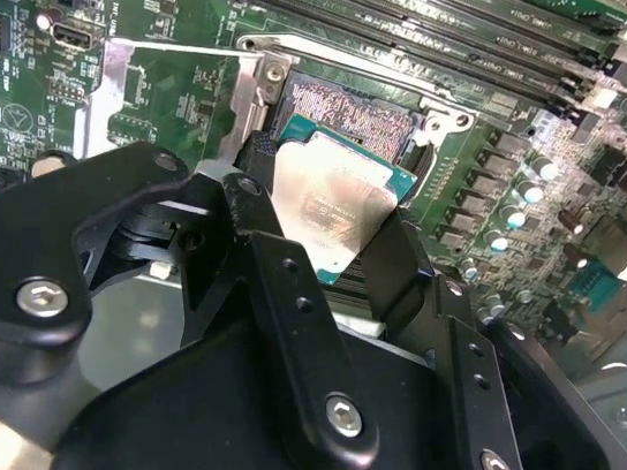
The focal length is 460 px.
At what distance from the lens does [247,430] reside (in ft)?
0.204

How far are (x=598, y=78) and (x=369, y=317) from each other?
0.154 meters

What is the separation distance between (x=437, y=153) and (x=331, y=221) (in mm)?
80

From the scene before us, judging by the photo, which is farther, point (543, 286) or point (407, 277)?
point (543, 286)

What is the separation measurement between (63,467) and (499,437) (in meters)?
0.063

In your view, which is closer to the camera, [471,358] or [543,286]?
[471,358]

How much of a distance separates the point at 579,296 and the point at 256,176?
20.9 centimetres

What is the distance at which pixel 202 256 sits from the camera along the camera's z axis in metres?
0.107

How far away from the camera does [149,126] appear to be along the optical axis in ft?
0.623

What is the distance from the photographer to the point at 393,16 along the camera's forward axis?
0.168 meters

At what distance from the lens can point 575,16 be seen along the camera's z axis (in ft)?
0.544

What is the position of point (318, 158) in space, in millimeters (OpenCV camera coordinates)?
(2, -23, 136)

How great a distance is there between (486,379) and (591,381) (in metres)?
0.172

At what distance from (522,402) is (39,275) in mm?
99

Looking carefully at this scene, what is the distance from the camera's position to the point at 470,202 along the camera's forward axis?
21.0cm

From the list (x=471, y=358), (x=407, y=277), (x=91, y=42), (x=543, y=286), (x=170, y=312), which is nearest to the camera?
(x=471, y=358)

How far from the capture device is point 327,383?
0.066 metres

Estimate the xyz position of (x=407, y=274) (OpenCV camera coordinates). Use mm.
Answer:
(26, 11, 128)

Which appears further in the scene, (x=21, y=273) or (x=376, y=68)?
(x=376, y=68)

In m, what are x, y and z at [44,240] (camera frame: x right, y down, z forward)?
(-0.040, 0.001, 0.067)

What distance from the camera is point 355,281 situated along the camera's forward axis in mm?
240

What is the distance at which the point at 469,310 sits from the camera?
11.4cm

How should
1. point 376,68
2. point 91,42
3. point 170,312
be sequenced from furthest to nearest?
point 170,312
point 376,68
point 91,42
